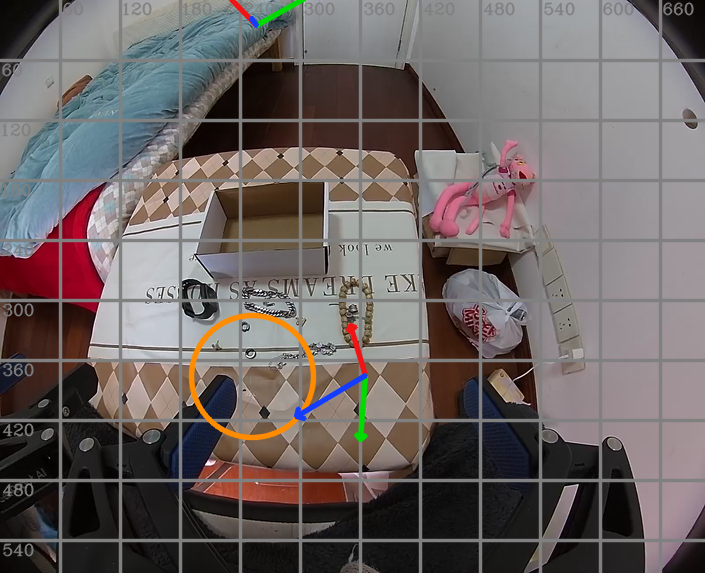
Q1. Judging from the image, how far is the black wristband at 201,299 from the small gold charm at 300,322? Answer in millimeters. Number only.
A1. 160

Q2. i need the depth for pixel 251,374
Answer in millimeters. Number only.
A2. 331

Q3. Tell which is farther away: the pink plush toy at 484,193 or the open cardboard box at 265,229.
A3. pink plush toy

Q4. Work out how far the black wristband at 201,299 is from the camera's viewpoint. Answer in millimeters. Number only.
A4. 365

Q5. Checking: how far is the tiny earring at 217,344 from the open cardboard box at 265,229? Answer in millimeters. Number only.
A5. 197

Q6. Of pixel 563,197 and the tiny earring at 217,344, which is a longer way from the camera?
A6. pixel 563,197

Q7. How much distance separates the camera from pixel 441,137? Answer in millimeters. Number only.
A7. 1291

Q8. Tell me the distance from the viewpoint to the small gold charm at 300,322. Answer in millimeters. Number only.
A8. 363

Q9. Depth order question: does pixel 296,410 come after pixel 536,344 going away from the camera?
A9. no

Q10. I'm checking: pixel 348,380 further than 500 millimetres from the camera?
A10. no

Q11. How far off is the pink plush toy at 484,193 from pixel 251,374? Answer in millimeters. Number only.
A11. 850

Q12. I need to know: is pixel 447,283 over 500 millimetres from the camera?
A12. yes

